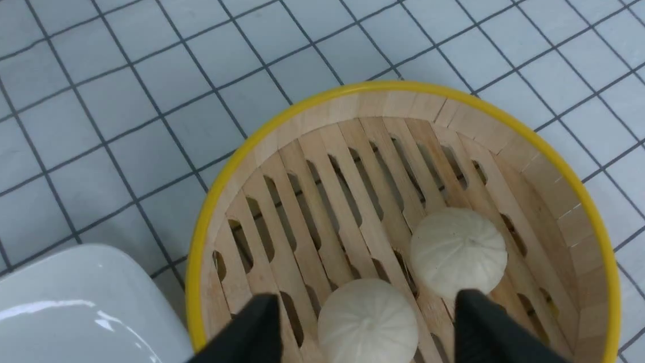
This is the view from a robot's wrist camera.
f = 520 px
What is the depth value of the spot at pixel x=573, y=97? Report lengths in cm.
39 cm

Between the spot at pixel x=97, y=62 and the spot at pixel x=542, y=247, which is at greater depth?
the spot at pixel x=97, y=62

Can you estimate how far the spot at pixel x=542, y=247 is from the spot at pixel x=621, y=0? Report lengths in cm.
26 cm

need distance the spot at pixel x=136, y=255 to the spot at pixel x=449, y=25
Report lengths in cm.
29 cm

